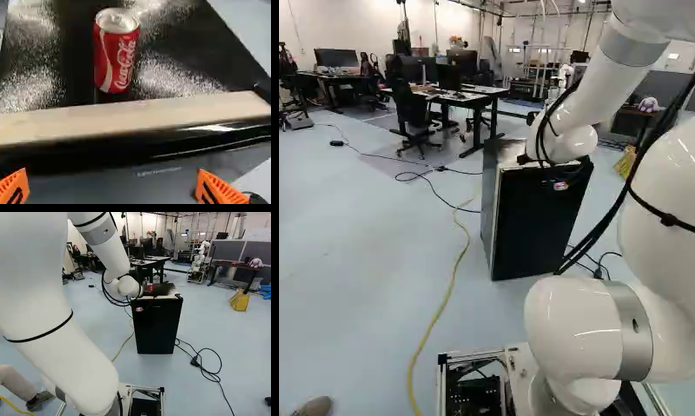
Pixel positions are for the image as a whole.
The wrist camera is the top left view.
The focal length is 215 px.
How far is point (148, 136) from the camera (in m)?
0.300
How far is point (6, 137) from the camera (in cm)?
27.9
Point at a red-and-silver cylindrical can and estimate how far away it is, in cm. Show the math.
Position in the image: (114, 53)
Endpoints: (107, 93), (119, 7)
Apparent size = √((119 - 107)² + (93 - 7)²) = 87 px
Real size ≈ 11.5 cm
Distance from the camera = focal length · real size / apparent size = 215 · 11.5 / 87 = 28.4 cm
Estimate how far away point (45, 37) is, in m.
0.403
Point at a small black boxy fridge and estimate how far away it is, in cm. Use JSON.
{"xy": [103, 125], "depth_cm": 29.9}
